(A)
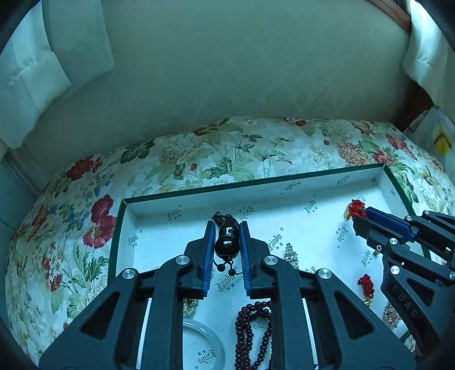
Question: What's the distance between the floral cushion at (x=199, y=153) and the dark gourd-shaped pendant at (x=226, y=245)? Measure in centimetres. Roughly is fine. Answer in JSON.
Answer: {"value_cm": 17}

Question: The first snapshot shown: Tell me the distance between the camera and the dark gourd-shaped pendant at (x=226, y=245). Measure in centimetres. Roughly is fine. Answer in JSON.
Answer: {"value_cm": 11}

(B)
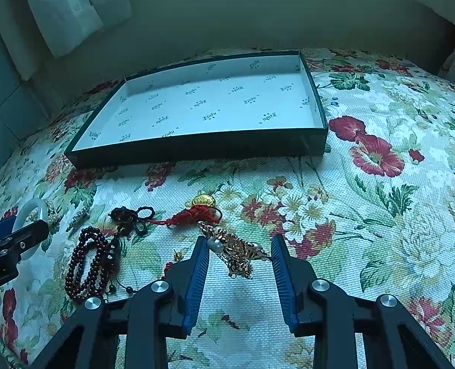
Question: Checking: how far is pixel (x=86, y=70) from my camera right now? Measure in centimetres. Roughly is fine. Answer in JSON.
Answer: {"value_cm": 59}

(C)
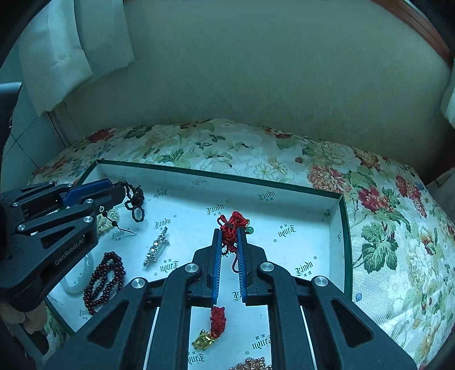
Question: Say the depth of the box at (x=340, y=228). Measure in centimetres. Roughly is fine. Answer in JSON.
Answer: {"value_cm": 14}

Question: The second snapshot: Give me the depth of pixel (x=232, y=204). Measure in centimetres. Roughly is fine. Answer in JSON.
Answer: {"value_cm": 20}

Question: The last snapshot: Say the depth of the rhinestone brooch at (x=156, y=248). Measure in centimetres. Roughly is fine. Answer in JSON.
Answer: {"value_cm": 15}

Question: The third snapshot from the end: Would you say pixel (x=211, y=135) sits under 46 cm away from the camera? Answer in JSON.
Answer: {"value": true}

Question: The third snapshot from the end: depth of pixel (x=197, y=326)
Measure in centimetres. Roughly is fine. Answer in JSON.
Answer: {"value_cm": 11}

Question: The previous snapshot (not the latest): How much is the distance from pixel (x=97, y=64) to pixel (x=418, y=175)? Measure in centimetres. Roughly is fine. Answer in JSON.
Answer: {"value_cm": 82}

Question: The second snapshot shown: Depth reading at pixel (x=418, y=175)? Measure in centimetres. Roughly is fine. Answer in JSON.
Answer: {"value_cm": 18}

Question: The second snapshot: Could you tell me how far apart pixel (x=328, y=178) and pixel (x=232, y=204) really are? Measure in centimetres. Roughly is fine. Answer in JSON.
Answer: {"value_cm": 9}

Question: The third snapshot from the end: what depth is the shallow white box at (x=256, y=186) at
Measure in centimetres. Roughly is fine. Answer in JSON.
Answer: {"value_cm": 17}

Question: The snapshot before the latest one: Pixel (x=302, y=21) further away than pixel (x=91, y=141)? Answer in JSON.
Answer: {"value": true}

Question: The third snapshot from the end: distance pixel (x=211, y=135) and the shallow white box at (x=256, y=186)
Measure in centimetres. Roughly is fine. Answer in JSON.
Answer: {"value_cm": 14}

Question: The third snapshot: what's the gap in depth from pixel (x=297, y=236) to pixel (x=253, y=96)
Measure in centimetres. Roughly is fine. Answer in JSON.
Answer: {"value_cm": 16}

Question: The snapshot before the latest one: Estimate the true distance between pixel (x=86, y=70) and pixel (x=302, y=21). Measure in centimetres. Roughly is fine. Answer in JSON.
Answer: {"value_cm": 67}

